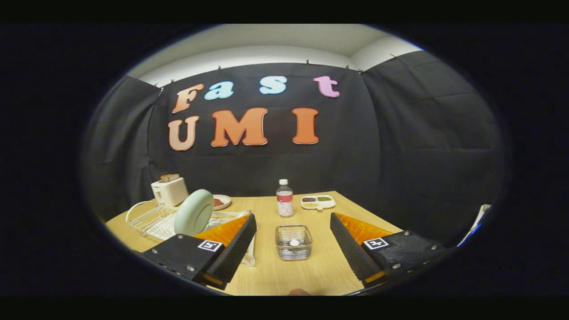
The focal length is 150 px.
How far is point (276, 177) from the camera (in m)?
0.816
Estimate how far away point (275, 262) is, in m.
0.262
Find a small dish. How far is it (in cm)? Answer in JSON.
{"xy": [222, 201], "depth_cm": 66.7}
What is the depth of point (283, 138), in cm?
80.8
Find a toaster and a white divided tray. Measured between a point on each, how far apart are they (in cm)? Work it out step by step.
Toaster: pixel (169, 190), depth ≈ 52.0 cm
White divided tray: pixel (317, 202), depth ≈ 62.9 cm
Offset across the image ≈ 70.4 cm
Depth offset = 62.9 - 52.0 = 10.9 cm
Distance = √(offset across the image² + depth offset²) = √(70.4² + 10.9²) = 71.2 cm
